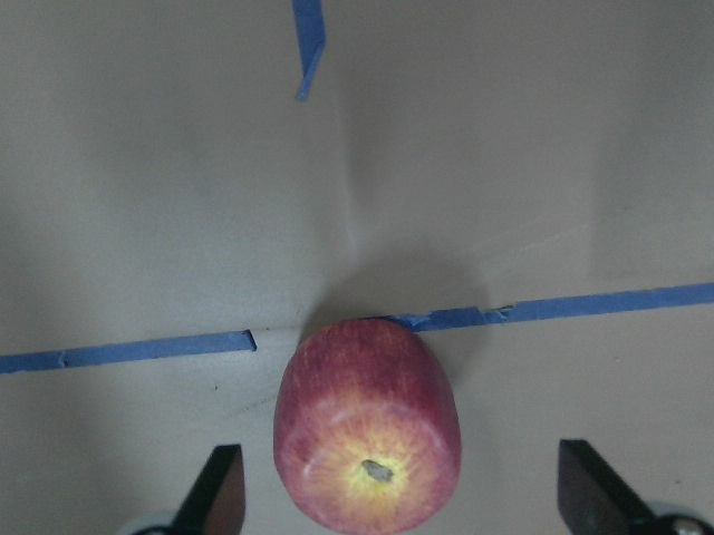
Give the along-axis distance from the fingertip plane to the red apple seen at (368,437). In millimetres, please. Return JSON.
Answer:
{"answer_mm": 14}
Relative to the gripper, how far over to the left or right is the red apple seen at (368,437)? In millimetres, please. Return JSON. Count right as positive.
Answer:
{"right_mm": -9}
